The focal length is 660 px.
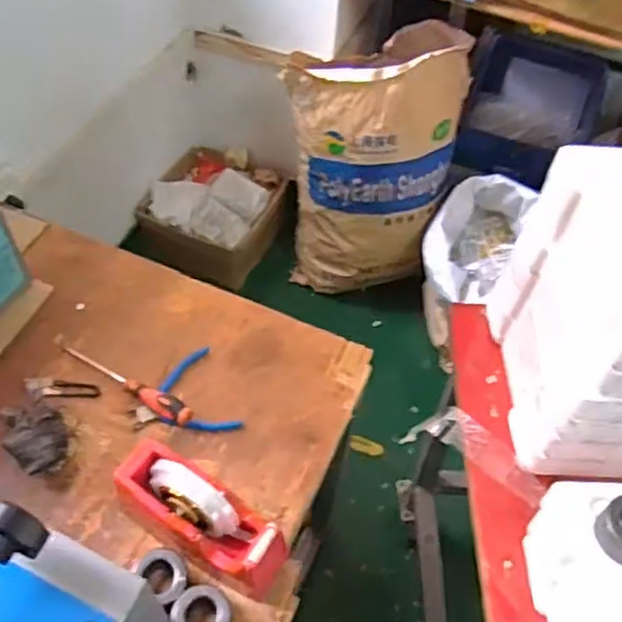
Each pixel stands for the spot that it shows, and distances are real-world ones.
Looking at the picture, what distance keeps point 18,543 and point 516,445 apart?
58.6 centimetres

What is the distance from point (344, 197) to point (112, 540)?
100.3 centimetres

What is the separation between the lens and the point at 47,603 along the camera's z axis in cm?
53.8

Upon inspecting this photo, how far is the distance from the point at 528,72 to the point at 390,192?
3.682 feet

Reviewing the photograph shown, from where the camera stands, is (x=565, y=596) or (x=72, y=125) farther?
(x=72, y=125)

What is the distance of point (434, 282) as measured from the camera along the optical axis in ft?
5.07

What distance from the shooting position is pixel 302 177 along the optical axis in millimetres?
1600

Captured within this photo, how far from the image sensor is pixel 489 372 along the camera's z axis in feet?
2.98

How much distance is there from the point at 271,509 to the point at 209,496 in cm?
12.9

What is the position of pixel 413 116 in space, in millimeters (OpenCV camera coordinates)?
(221, -417, 1413)

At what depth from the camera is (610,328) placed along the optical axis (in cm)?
65.2

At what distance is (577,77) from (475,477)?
74.86 inches

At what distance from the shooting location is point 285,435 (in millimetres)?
875

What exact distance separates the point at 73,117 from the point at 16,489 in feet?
2.84

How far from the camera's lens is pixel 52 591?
0.54 meters

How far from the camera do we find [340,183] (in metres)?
1.54

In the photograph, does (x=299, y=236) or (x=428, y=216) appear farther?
(x=299, y=236)

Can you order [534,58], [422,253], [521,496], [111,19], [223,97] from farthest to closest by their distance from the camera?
[534,58] → [223,97] → [422,253] → [111,19] → [521,496]

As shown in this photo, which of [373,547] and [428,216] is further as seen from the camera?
[428,216]

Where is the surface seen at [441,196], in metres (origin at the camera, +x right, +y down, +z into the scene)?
(0.327, -0.287, 1.654)

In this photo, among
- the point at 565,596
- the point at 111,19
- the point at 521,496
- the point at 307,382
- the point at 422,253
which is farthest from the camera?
the point at 422,253

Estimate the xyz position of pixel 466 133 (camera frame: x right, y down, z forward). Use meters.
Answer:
(0.483, -0.549, 2.044)

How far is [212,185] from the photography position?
1761mm
